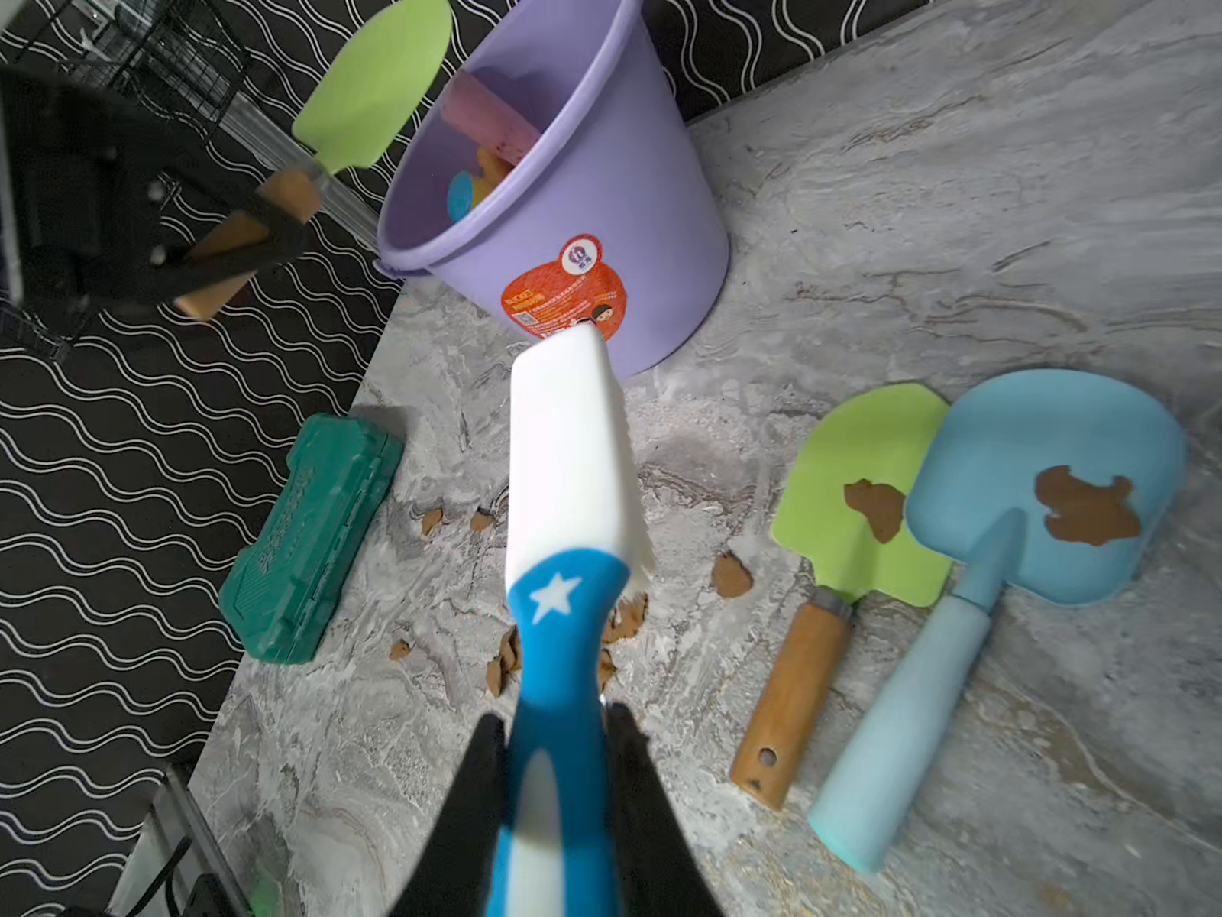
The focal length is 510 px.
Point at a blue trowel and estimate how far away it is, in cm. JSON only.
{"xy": [1028, 426], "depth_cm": 21.9}
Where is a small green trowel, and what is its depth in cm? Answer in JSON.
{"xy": [868, 493], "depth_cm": 25.3}
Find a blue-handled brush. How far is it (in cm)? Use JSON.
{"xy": [570, 452], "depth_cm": 14.1}
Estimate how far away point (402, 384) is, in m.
0.65
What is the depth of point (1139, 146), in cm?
24.3
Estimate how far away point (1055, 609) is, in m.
0.20
